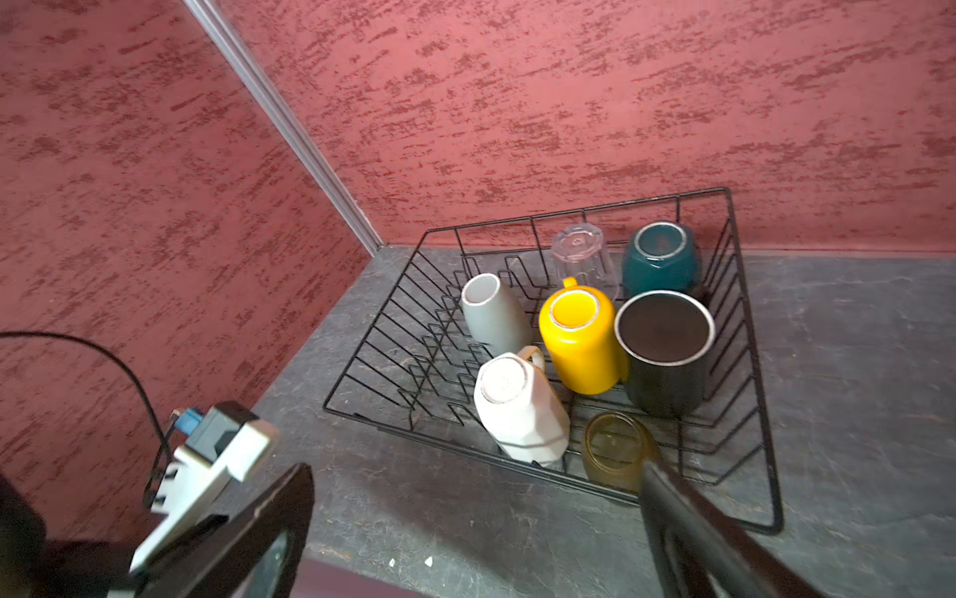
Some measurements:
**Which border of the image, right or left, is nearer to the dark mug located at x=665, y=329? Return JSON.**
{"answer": "right"}

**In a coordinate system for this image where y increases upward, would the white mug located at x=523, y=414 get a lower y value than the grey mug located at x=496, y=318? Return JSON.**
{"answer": "yes"}

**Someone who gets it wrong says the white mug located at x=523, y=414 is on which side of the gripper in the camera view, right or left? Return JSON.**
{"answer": "left"}

